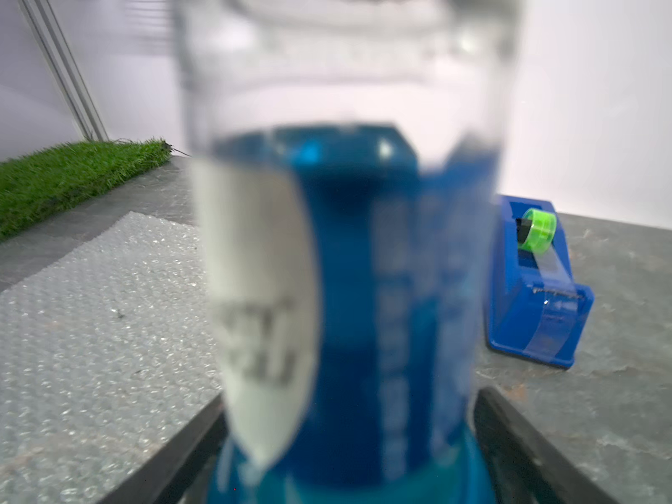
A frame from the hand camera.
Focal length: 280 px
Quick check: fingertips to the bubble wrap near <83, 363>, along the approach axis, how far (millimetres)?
about 94 millimetres
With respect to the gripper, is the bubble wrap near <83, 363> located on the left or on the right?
left
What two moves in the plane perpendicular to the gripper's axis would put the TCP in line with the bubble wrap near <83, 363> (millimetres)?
left by 211 millimetres; down by 84 millimetres
